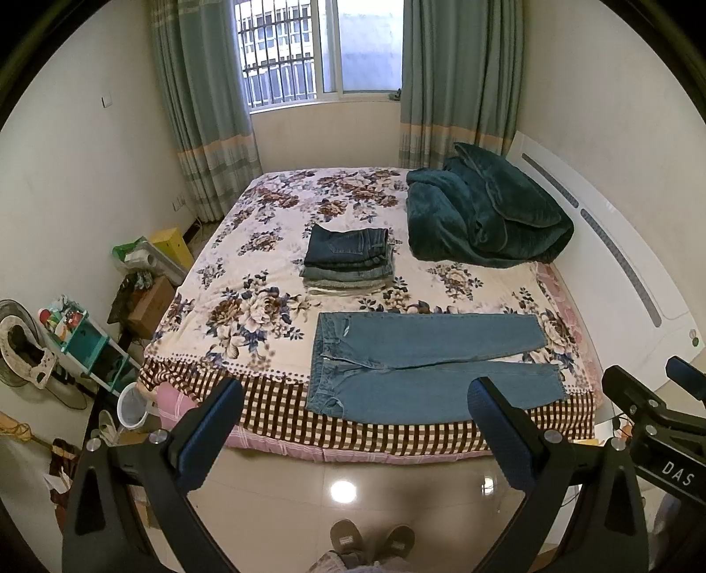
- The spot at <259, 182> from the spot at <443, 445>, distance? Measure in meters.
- roughly 1.921 m
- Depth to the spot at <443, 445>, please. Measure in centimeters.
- roughly 64.8 cm
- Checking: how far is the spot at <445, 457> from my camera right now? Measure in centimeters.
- roughly 65.7 cm
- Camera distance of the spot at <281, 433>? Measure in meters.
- roughly 0.679 m
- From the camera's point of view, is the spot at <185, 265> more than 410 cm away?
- no
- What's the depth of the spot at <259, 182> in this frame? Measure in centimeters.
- roughly 174.9 cm
